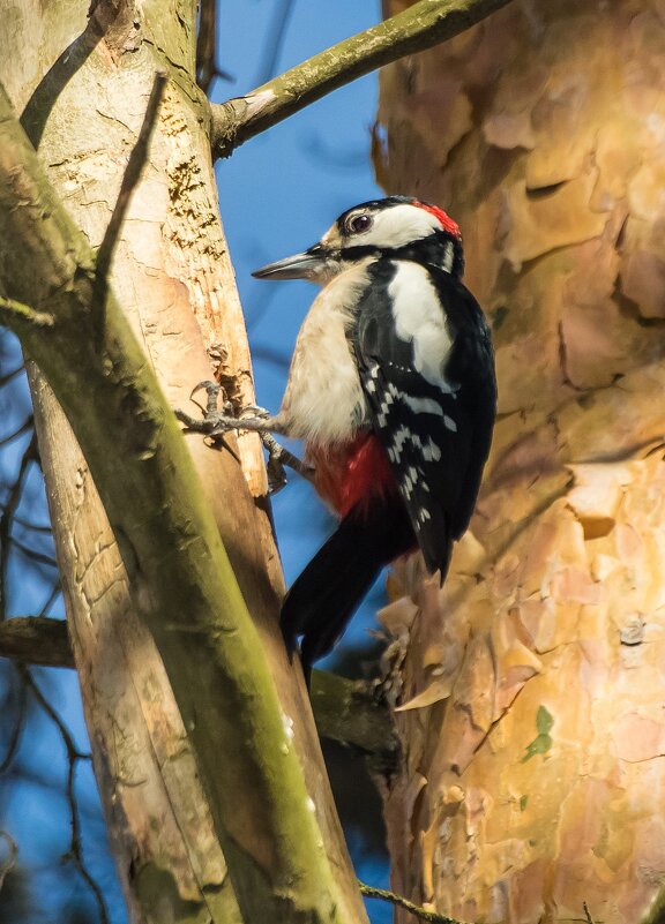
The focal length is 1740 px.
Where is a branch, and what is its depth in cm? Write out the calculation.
Position in the image: (125, 200)
Endpoints: (97, 333), (162, 70)
Size in the image = sqrt((162 - 97)^2 + (333 - 70)^2) = 271 px
Real size ≈ 8.3 cm
Depth = focal length * real size / size in the image = 1740 * 8.3 / 271 = 53.3 cm
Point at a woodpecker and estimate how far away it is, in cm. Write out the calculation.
Position in the image: (385, 404)
Endpoints: (326, 653), (402, 196)
Size in the image = sqrt((402 - 326)^2 + (653 - 196)^2) = 463 px
Real size ≈ 18.8 cm
Depth = focal length * real size / size in the image = 1740 * 18.8 / 463 = 70.7 cm
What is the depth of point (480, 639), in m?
0.730
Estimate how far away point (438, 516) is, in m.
0.665
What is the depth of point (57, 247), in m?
0.477
